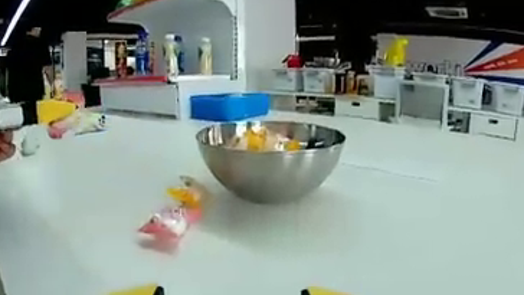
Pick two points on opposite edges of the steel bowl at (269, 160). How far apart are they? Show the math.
True span ≈ 15.9 cm
Opposite edges: (205, 162), (337, 162)
Apparent span = 337 - 205 = 132 px
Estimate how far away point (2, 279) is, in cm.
19.9
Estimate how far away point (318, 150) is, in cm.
31.9
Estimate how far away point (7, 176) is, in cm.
48.5
